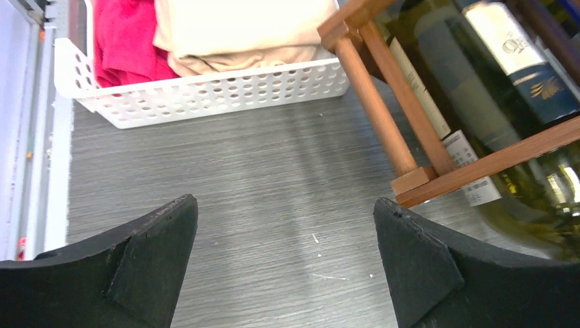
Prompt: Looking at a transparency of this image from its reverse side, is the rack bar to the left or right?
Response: left

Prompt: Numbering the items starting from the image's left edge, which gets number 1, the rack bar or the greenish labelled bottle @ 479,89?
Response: the rack bar

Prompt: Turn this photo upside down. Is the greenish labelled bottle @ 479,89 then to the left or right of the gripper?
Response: left

